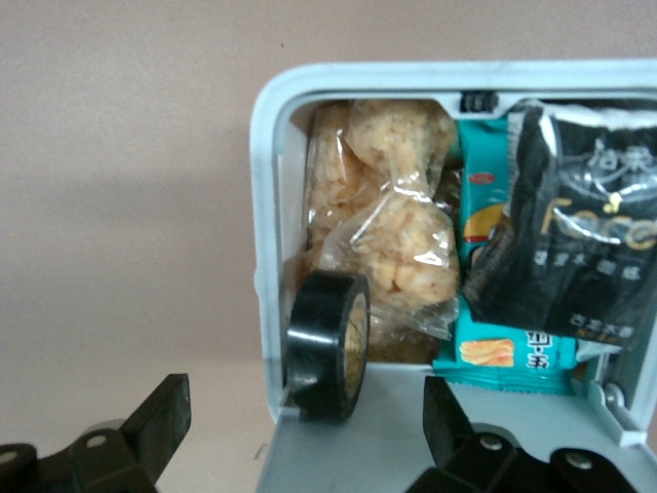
The planar move that aligns the end effector with the black foil packet is three inches to the right and three inches up.
